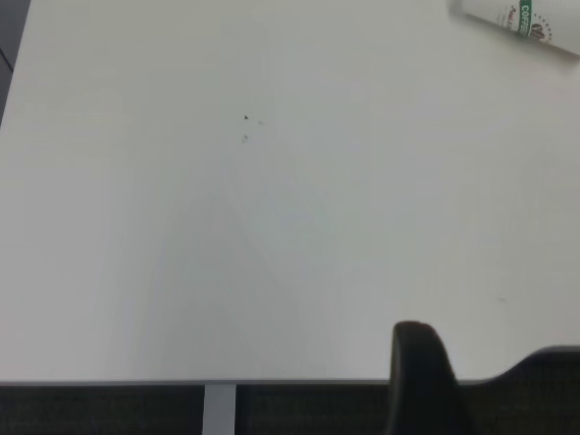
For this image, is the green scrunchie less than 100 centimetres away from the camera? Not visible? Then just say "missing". missing
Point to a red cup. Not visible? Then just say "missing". missing
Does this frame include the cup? yes
